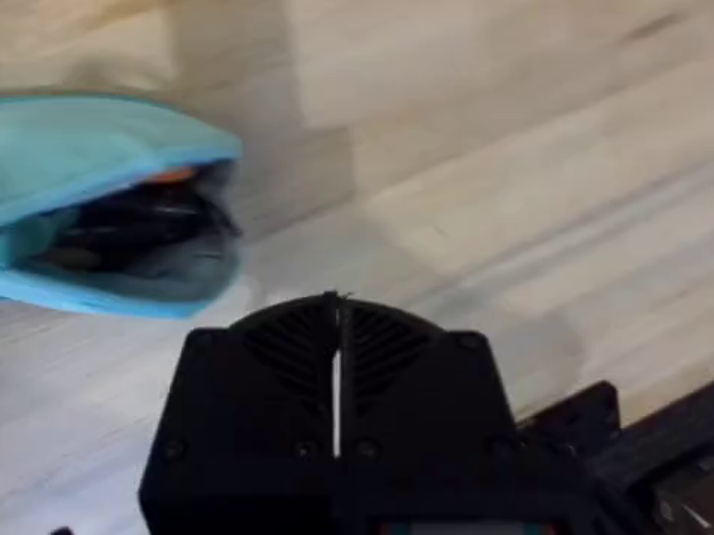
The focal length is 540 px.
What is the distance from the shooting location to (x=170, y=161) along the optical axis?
8.33 inches

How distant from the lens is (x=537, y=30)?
1.106 ft

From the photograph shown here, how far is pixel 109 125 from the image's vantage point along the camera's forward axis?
21.9 cm

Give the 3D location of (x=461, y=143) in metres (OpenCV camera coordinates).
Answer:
(0.066, -0.079, 0.350)

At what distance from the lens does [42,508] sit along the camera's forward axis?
34.7 centimetres

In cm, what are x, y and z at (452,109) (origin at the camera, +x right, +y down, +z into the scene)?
(5.9, -9.8, 33.8)

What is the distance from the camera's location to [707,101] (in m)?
0.404

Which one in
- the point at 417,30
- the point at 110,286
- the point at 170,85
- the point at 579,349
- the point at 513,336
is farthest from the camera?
the point at 579,349

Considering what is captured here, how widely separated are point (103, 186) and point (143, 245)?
0.245ft

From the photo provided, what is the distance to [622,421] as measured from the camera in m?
0.521

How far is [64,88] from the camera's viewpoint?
0.860 feet

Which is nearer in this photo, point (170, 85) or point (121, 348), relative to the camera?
point (170, 85)

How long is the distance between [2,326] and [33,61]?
0.145 meters

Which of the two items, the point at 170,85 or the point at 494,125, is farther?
the point at 494,125

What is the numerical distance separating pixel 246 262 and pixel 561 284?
24.4 cm

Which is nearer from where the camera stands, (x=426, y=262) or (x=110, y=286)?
(x=110, y=286)

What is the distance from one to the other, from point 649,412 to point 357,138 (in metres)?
0.402

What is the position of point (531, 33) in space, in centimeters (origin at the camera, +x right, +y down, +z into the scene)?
(10.7, -14.4, 33.7)

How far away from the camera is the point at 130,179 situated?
206 millimetres

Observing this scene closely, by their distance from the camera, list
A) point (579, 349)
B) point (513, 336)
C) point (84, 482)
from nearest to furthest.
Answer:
point (84, 482)
point (513, 336)
point (579, 349)

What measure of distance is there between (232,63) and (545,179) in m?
0.224

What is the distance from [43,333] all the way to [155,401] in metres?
0.081

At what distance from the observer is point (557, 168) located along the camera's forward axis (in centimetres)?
38.3
